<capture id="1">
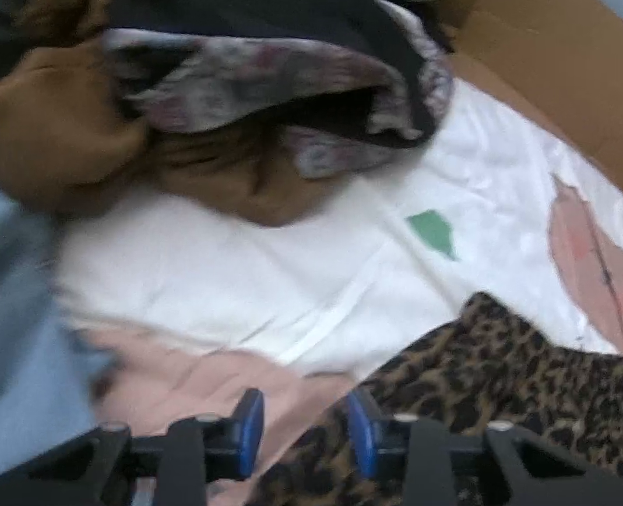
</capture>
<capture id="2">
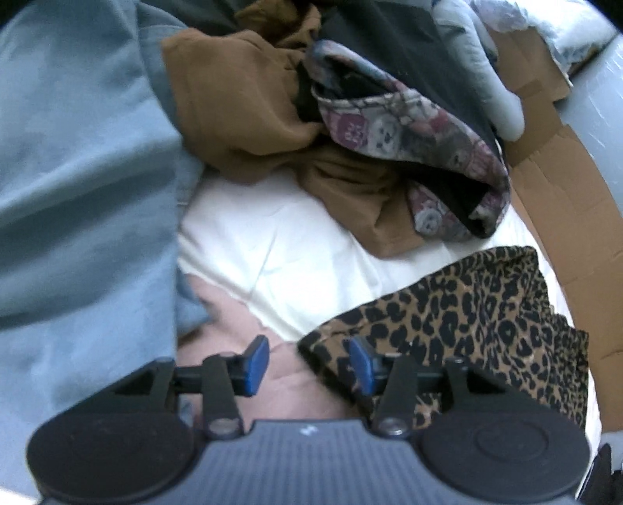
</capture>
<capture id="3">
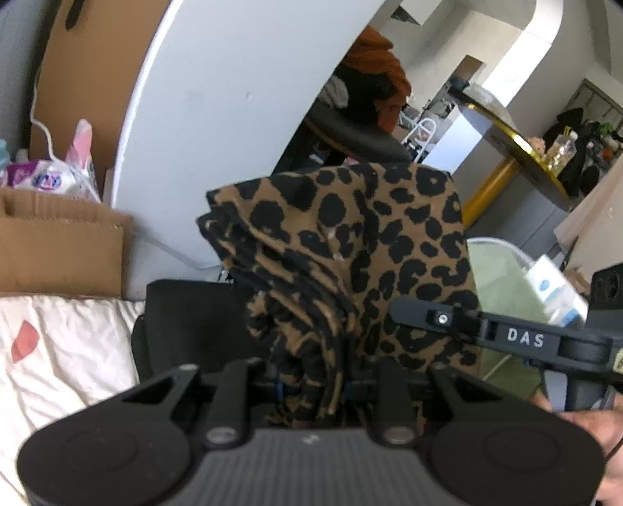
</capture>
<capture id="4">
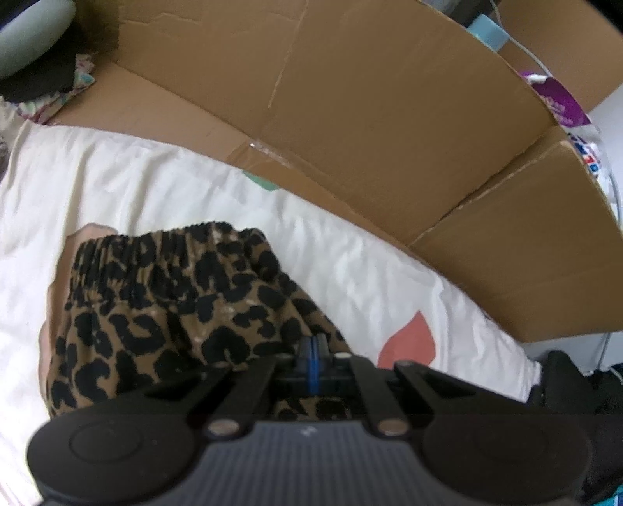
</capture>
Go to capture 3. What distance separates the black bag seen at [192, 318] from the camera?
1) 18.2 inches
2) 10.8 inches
1
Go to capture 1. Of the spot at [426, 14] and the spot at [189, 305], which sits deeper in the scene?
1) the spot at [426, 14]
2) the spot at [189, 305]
1
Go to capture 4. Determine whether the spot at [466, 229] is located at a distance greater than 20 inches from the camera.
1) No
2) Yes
1
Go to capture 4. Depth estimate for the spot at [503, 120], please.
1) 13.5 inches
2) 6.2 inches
2
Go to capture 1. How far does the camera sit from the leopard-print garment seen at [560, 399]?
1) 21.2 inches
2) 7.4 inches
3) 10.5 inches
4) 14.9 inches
3
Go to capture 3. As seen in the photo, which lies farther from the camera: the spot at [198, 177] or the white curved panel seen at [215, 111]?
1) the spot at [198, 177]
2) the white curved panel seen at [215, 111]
1
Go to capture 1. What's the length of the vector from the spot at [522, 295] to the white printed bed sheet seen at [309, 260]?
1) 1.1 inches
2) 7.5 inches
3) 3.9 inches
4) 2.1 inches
2
